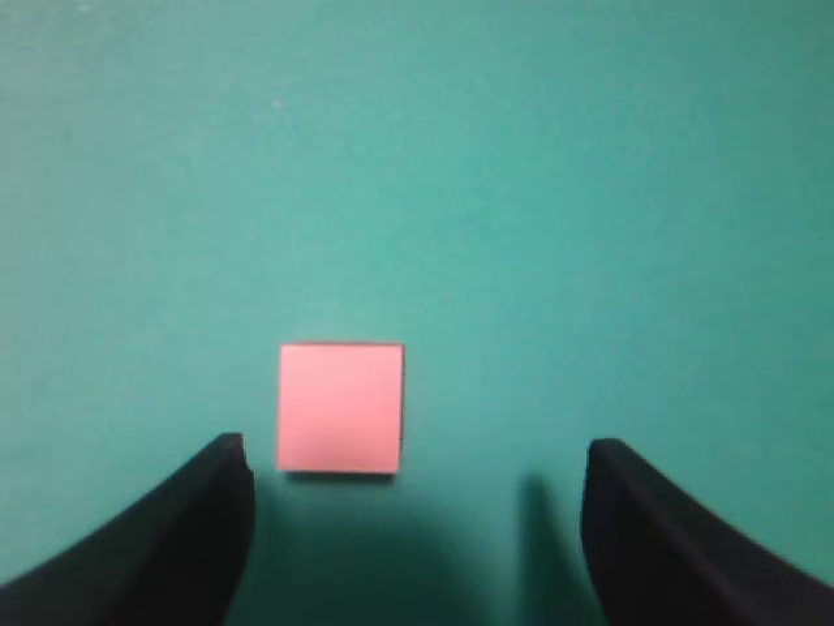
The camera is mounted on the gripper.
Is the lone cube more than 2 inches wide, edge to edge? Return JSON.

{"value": false}

